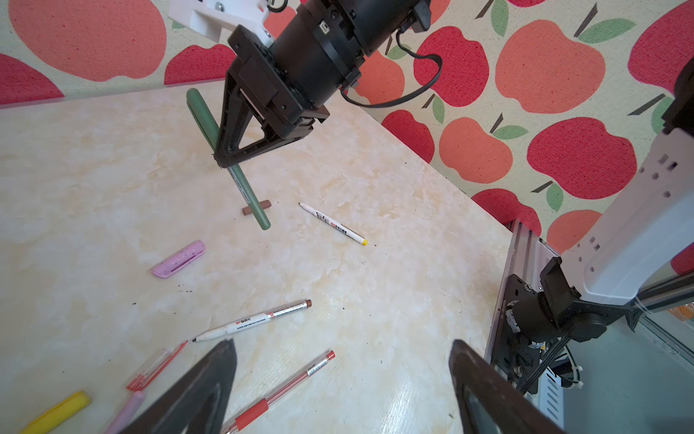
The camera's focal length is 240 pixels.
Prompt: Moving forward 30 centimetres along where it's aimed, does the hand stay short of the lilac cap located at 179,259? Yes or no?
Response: no

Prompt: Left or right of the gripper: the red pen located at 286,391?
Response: left

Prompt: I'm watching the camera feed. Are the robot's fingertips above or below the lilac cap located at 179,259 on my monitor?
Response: below

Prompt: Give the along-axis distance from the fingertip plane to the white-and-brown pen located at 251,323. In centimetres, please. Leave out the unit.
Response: 13.6

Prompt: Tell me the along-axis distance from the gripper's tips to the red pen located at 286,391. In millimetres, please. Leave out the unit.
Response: 89

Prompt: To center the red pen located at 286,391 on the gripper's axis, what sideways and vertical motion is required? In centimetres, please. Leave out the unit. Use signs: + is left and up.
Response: [5.6, -18.4]

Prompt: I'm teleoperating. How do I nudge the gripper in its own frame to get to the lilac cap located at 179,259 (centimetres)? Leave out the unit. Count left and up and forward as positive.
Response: [19.0, -8.8, 17.6]

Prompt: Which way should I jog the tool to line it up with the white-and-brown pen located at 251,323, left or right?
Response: left

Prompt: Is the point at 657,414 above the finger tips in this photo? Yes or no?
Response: no

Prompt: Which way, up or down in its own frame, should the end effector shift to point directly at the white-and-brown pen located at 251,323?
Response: down

